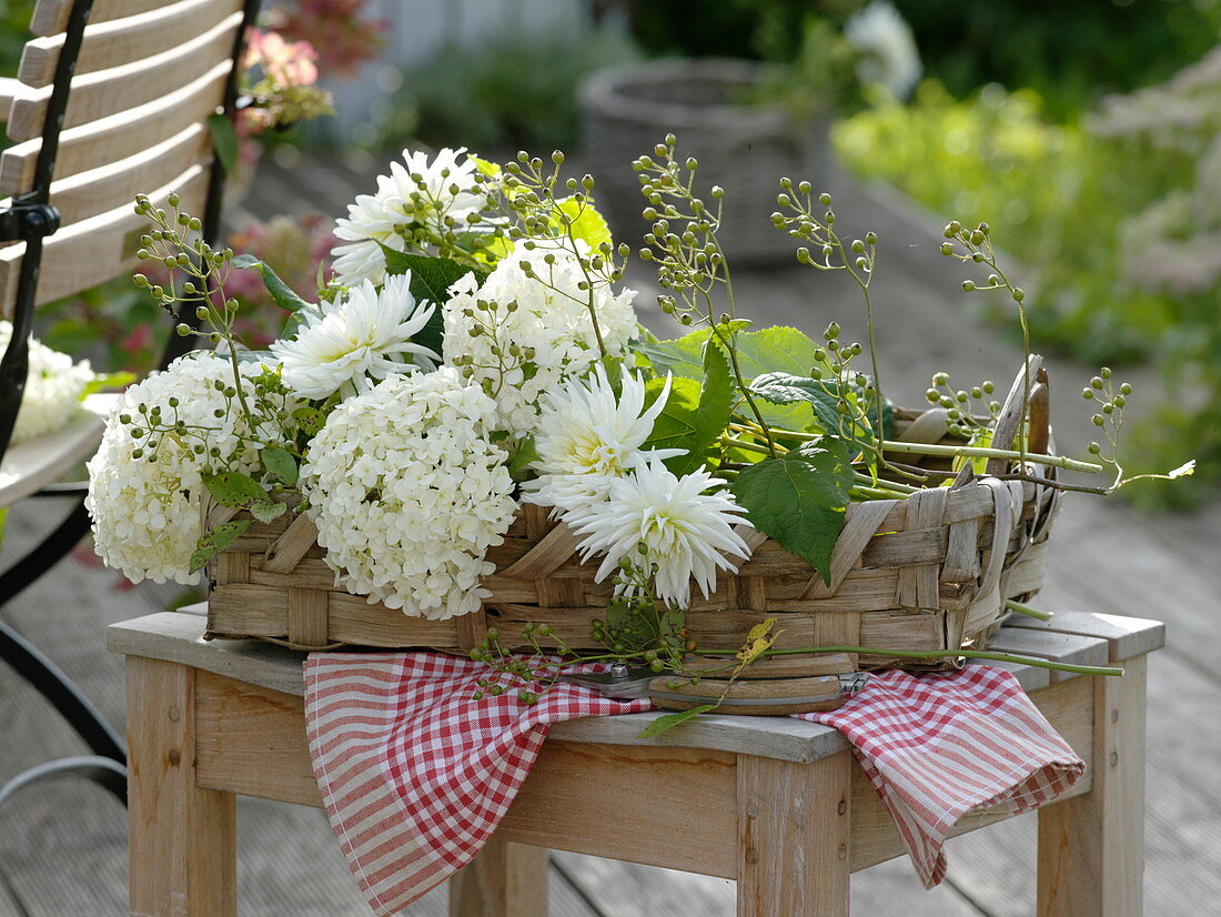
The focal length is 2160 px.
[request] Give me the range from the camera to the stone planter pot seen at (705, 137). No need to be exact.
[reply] Measured from the camera, the stone planter pot seen at (705, 137) is 352 centimeters away.
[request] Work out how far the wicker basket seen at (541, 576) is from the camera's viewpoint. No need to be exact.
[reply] The camera is separated from the wicker basket seen at (541, 576) by 120 centimeters.
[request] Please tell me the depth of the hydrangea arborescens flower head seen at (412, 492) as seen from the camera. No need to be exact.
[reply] The distance between the camera and the hydrangea arborescens flower head seen at (412, 492) comes out to 114 centimeters.
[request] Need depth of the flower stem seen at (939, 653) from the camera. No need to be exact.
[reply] The range from the camera to the flower stem seen at (939, 653) is 118 centimeters.
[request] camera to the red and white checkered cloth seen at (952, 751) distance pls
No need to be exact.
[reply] The red and white checkered cloth seen at (952, 751) has a depth from the camera of 116 centimeters.
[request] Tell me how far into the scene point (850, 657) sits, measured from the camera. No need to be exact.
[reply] Along the camera's viewing axis, point (850, 657) is 119 centimeters out.
